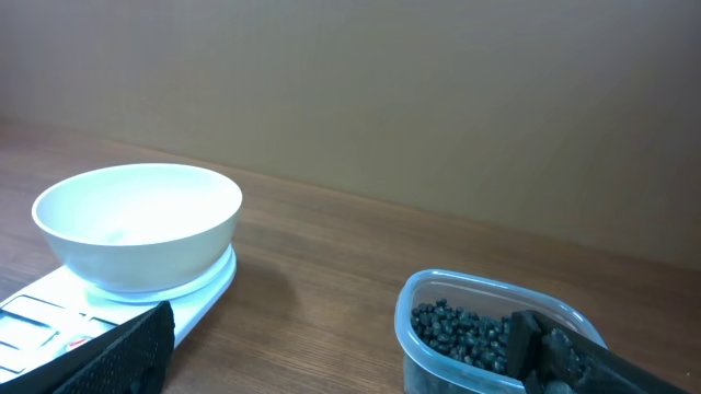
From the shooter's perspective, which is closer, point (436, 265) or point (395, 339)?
point (395, 339)

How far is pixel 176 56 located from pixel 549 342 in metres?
0.708

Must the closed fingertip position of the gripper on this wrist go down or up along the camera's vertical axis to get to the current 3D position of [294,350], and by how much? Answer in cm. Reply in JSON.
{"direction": "down", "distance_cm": 10.5}

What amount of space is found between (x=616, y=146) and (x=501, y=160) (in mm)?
158

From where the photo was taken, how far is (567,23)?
474mm

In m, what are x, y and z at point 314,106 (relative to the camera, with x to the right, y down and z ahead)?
(-0.054, -0.153, 0.605)

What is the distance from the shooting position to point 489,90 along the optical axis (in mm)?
530

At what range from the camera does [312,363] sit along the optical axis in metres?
0.310

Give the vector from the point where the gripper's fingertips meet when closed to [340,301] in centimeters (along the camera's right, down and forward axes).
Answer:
(-0.7, 8.0, 29.3)

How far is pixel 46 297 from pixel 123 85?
50.7cm

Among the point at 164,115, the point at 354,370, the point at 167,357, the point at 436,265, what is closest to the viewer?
the point at 167,357

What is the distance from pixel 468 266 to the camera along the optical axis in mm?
483

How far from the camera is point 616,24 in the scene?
0.462 meters

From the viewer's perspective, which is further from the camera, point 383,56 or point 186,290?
point 383,56

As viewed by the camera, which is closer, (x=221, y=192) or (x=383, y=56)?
(x=221, y=192)

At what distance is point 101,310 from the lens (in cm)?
30.0

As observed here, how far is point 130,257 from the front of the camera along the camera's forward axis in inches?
10.52

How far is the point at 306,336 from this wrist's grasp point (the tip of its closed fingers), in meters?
0.264

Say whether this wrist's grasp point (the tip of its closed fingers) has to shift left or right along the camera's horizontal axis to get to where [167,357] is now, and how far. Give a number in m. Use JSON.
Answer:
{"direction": "left", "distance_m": 0.047}

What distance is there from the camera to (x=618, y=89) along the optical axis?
48.9 centimetres

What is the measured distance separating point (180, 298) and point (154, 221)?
0.111 m

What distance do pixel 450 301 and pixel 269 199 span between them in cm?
34.9

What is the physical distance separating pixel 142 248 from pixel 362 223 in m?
0.337

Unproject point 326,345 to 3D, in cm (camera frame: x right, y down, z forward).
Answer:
(-1.9, 13.9, 33.1)

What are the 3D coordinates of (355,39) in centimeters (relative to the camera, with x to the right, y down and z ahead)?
(1.3, -24.2, 54.8)

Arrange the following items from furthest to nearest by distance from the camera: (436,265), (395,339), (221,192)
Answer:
(436,265) > (221,192) > (395,339)

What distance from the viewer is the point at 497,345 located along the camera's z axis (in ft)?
0.912
